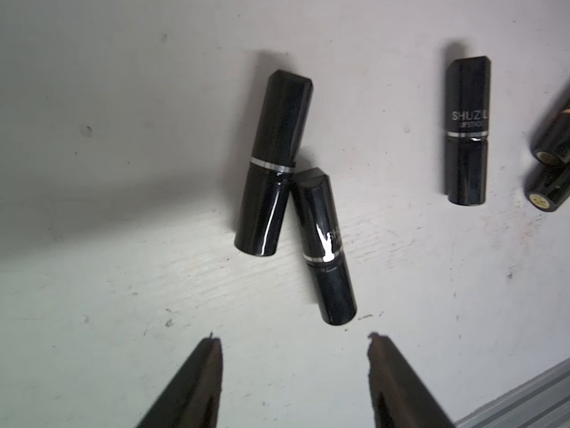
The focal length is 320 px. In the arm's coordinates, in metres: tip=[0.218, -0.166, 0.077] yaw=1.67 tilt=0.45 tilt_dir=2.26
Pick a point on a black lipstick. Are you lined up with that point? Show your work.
Black lipstick: at (323, 244)
Where the gripper would land: (247, 253)
Offset right in the picture ≈ 0.031 m
Offset up in the picture ≈ 0.008 m
Picture right, in the arm's axes = (cos(yaw), sin(yaw)) = (cos(1.67), sin(1.67)) = (-0.099, 0.995)
Picture up, in the arm's axes = (-sin(yaw), cos(yaw)) = (-0.995, -0.099)
Move = offset right × picture right + offset up × picture up = 0.031 × (-0.099, 0.995) + 0.008 × (-0.995, -0.099) = (-0.011, 0.030) m
Target = tip + move = (0.218, -0.166) + (-0.011, 0.030) = (0.207, -0.136) m
Distance to move = √((-0.011)² + 0.030²) = 0.032 m
Lined up (within 0.02 m)? 0.032 ≥ 0.02, so no
